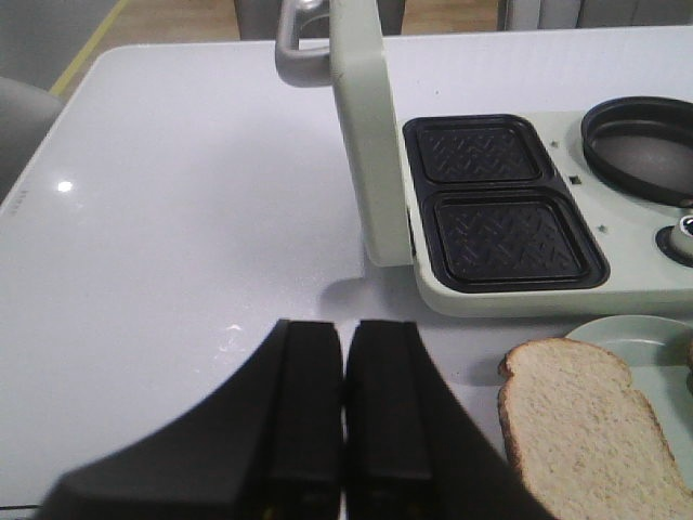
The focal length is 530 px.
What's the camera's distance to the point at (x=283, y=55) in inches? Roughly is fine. 13 inches.
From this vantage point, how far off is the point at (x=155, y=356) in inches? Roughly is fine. Close to 17 inches.
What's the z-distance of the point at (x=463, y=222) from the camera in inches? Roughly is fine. Roughly 18 inches from the viewpoint.
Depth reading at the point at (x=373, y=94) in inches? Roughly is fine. Roughly 11 inches from the viewpoint.
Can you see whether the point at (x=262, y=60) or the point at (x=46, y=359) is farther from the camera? The farther one is the point at (x=262, y=60).
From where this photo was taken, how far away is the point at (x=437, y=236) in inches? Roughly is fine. Estimated at 18 inches.
